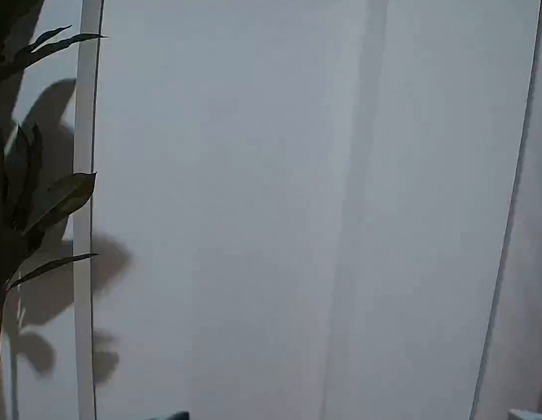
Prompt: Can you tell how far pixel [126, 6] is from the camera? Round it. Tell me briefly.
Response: The z-distance from the camera to pixel [126, 6] is 146 cm.

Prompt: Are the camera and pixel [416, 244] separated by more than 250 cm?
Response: Nope.

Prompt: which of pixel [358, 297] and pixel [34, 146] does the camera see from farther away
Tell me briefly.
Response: In this photo, of pixel [358, 297] and pixel [34, 146], the more distant one is pixel [358, 297].

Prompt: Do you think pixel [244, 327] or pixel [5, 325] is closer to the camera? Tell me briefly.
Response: The nearer to the camera, of pixel [244, 327] and pixel [5, 325], is pixel [5, 325].

